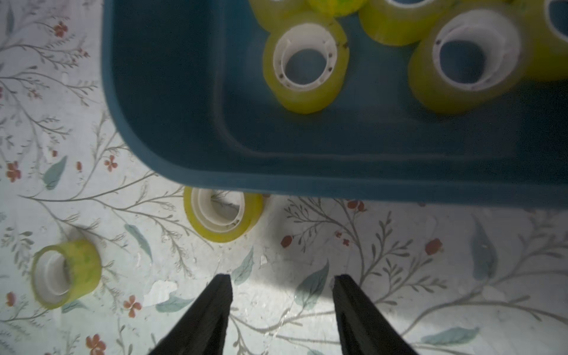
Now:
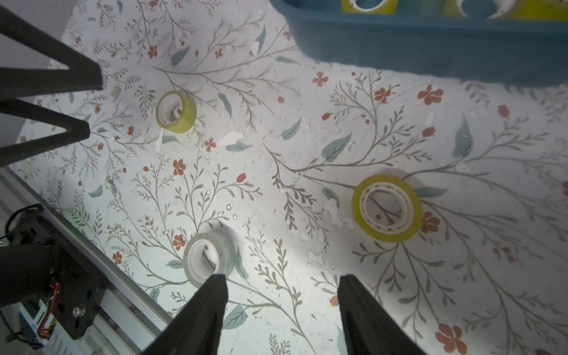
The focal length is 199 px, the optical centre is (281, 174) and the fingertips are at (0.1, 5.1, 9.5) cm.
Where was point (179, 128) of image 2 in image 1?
[79, 291]
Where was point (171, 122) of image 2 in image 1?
[62, 293]
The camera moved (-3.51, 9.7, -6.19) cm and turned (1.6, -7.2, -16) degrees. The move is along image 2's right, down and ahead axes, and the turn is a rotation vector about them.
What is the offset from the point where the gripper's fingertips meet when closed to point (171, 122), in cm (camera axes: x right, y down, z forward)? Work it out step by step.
Match in image 1: (62, 293)
Lens distortion: small, but non-square pixels can throw off triangulation
Estimated depth ≈ 22.8 cm
Right of the camera ≈ -12.6 cm
Down from the camera ≈ -5.5 cm
From the fingertips = (right, down, depth) - fingertips = (-12.6, -5.5, 22.8) - (0.1, 5.1, 9.5) = (-12.7, -10.6, 13.3) cm
Between the fingers? no
